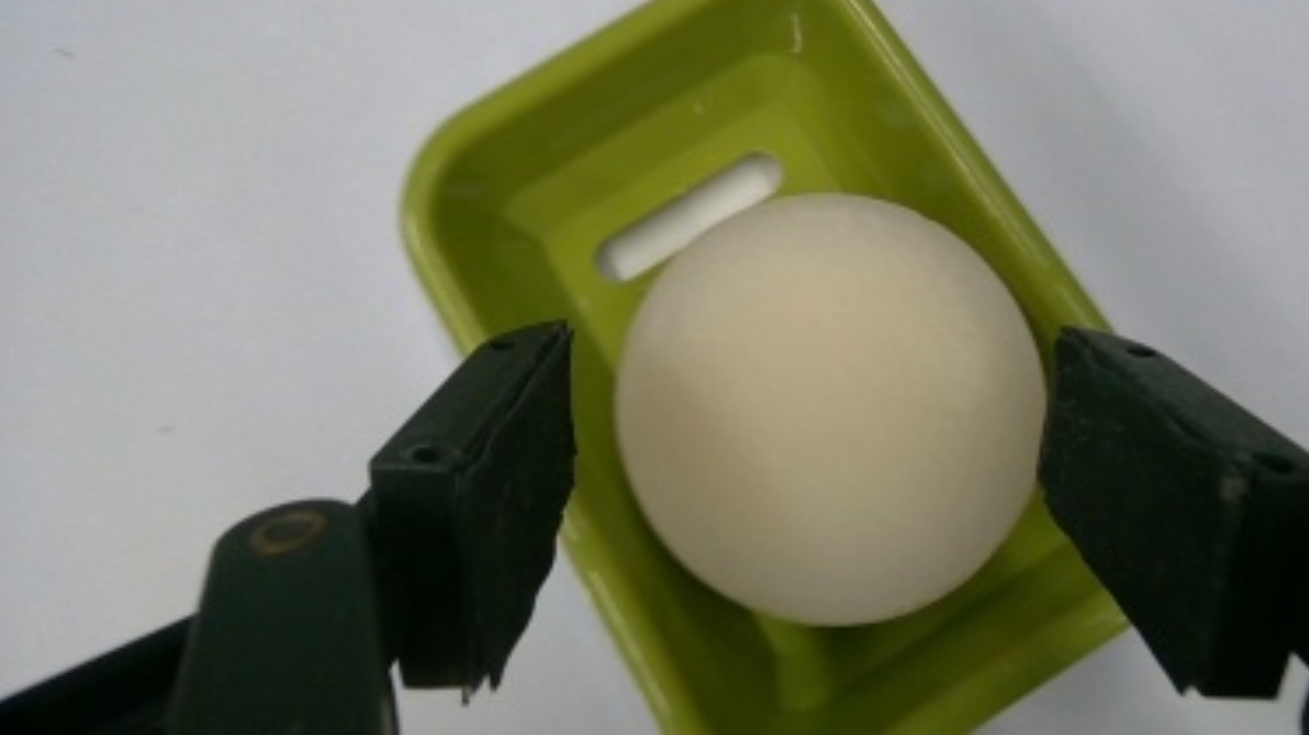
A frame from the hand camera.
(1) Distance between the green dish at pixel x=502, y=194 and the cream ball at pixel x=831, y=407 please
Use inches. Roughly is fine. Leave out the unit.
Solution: 3
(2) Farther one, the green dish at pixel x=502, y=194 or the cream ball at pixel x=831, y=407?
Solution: green dish
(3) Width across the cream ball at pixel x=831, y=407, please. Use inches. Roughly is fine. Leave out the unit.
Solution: 3
